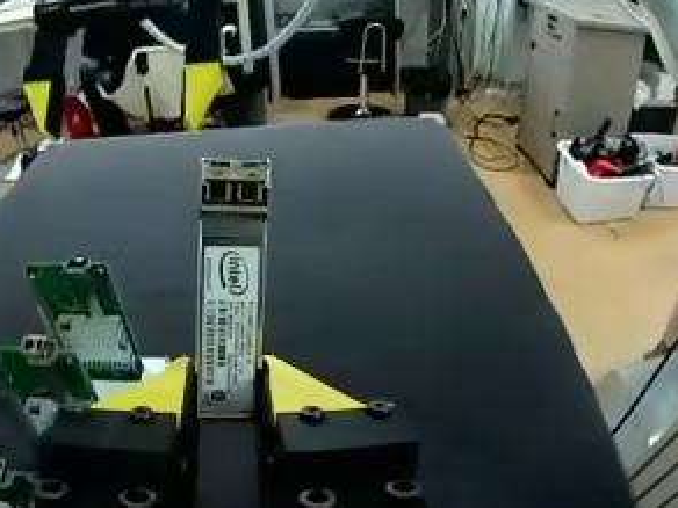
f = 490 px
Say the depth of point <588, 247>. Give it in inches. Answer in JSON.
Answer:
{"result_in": 67}
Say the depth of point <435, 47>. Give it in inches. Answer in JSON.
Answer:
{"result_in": 105}
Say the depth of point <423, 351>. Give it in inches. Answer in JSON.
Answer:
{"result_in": 17}
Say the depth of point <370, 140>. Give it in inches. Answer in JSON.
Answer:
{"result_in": 29}
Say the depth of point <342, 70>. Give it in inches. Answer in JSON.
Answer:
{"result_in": 106}
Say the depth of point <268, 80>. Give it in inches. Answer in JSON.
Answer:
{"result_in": 100}
